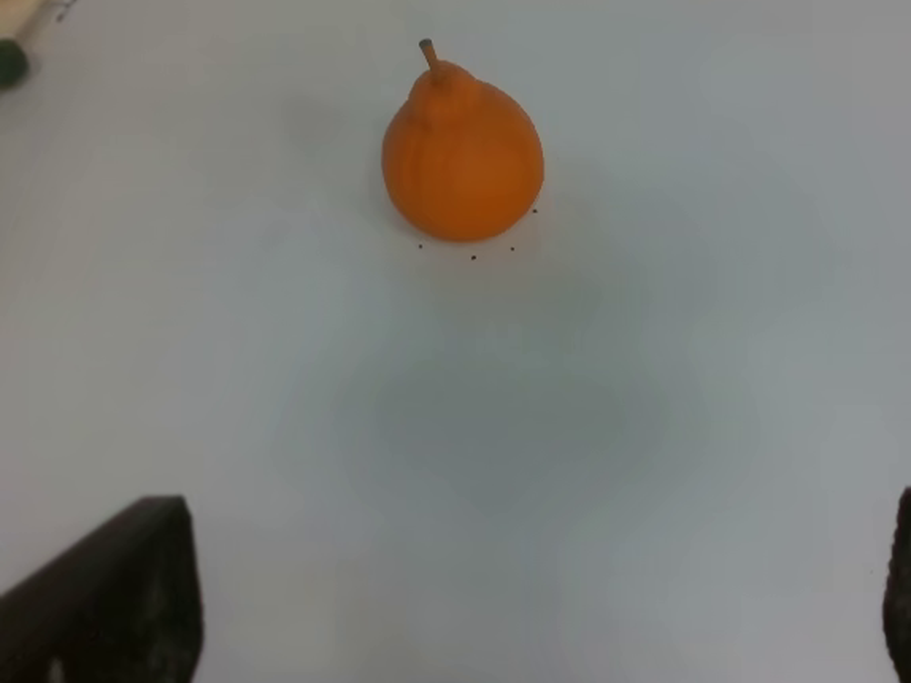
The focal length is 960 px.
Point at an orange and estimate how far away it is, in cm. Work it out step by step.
Location: (462, 154)
Opposite edges: (395, 115), (529, 208)
Span in the image = sqrt((529 - 395)**2 + (208 - 115)**2) = 163 px
True span ~ 8.0 cm
Distance = focal length * true span / span in the image = 960 * 8.0 / 163 = 47.1 cm
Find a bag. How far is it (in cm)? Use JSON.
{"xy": [24, 3], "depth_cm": 59.6}
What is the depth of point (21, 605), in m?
0.090
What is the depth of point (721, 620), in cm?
38.1
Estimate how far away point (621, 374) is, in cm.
45.4
